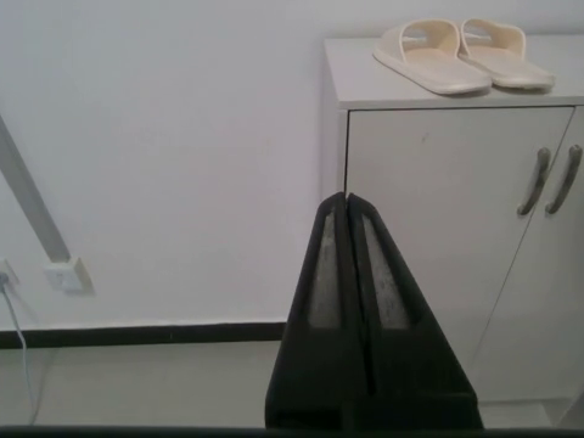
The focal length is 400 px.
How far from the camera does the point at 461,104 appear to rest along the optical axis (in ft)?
1.17

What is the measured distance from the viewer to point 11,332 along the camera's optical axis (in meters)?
0.87

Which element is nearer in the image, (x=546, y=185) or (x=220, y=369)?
(x=546, y=185)

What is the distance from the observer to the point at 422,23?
1.317ft

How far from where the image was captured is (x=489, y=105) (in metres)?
0.36

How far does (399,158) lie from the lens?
1.256ft

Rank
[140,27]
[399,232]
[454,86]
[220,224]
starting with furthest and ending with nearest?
[220,224]
[140,27]
[399,232]
[454,86]

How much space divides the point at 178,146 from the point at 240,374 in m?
0.50

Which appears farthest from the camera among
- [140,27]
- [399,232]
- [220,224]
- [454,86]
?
[220,224]

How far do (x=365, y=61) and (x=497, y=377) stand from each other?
55.9cm

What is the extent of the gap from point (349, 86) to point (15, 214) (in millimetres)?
637

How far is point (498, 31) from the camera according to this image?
0.42 meters

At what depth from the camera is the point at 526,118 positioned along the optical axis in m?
0.37

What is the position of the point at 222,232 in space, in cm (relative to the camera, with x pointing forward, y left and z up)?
(73.6, 13.0, -2.6)

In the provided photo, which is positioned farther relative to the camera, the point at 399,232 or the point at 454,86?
the point at 399,232

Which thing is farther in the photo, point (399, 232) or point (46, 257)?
point (46, 257)

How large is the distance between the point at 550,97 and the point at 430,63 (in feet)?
0.38

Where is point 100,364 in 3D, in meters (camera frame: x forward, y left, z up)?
(0.871, 0.419, -0.318)

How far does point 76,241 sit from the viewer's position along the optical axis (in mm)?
739

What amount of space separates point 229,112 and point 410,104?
331 mm

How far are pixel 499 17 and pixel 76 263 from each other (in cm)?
81.8

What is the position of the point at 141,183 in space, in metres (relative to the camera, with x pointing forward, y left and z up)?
(0.673, 0.252, 0.060)

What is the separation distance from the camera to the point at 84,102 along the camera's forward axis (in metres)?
0.59
